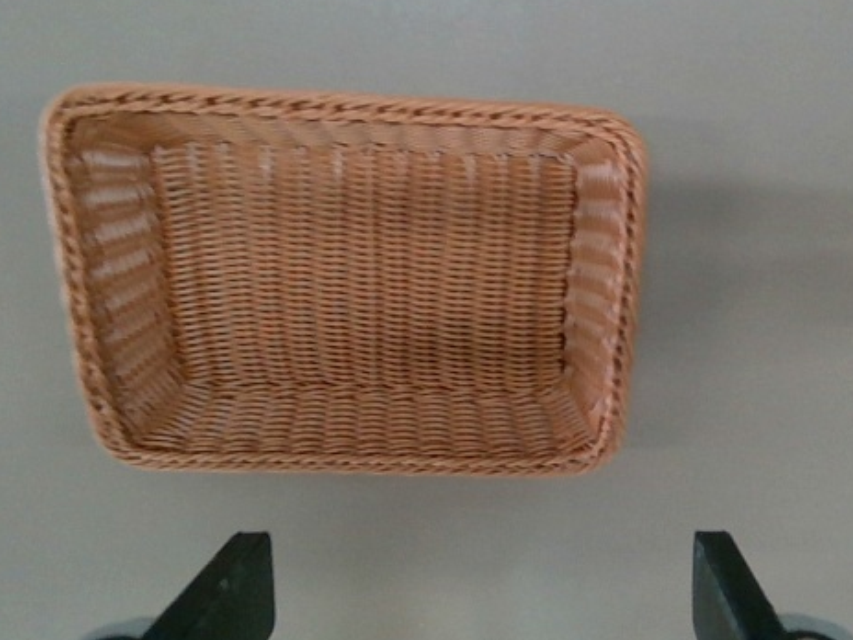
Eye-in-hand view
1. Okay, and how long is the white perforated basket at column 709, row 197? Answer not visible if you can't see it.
not visible
2. Where in the image do you see the basket, and how far from the camera (in inches)? Answer not visible if you can't see it.
column 627, row 289, 17 inches
